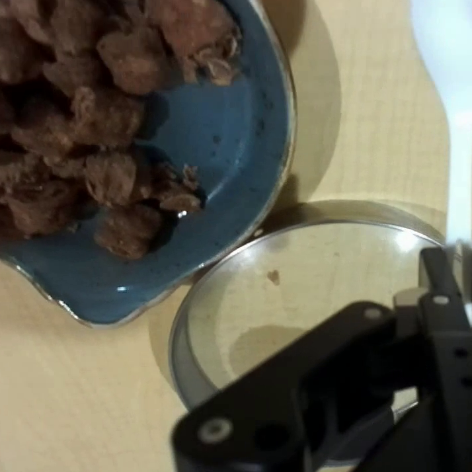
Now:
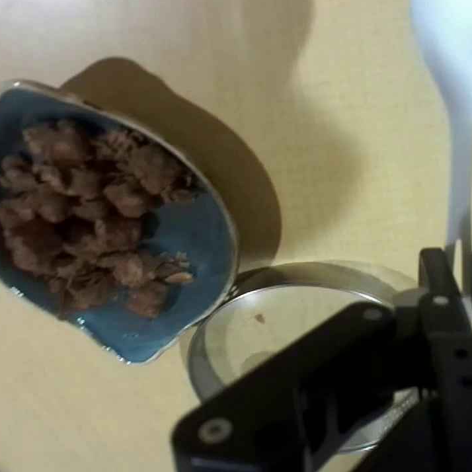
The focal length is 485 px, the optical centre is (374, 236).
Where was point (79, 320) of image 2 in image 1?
[14, 256]
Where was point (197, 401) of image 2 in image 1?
[156, 396]
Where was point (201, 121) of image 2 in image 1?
out of view
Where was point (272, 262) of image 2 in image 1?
[311, 197]
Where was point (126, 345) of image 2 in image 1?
[88, 297]
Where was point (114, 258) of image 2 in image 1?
[89, 161]
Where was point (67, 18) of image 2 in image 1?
out of view
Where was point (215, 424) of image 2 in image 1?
on the gripper
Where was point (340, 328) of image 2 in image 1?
on the gripper
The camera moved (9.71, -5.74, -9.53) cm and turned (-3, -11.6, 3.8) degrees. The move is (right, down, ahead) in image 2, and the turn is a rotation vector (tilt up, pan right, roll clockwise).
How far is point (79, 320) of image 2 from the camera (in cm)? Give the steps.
Match in image 1: (14, 256)
Lens distortion: small
Corrected for the turn = (14, 256) rotated by (3, 11.6, -3.8) degrees = (149, 248)
Parallax in y = 248 - 320 = -72 px
Pixels from centre = 248 - 236 = 12 px
Depth = (focal length * move down - pixels from centre * move ahead) / parallax = (485 * (-5.74) - 12 * (-9.53)) / (-72) = (-2783.9 - (-114.36)) / (-72) = -2669.54 / (-72) = 37.1 cm
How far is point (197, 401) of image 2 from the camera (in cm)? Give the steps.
Match in image 1: (156, 396)
Lens distortion: small
Corrected for the turn = (156, 396) rotated by (3, 11.6, -3.8) degrees = (277, 369)
Parallax in x = 277 - 197 = 80 px
Pixels from centre = 277 - 374 = -97 px
Depth = (focal length * move right - pixels from centre * move ahead) / parallax = (485 * 9.71 - (-97) * (-9.53)) / 80 = (4709.35 - 924.41) / 80 = 3784.94 / 80 = 47.3 cm
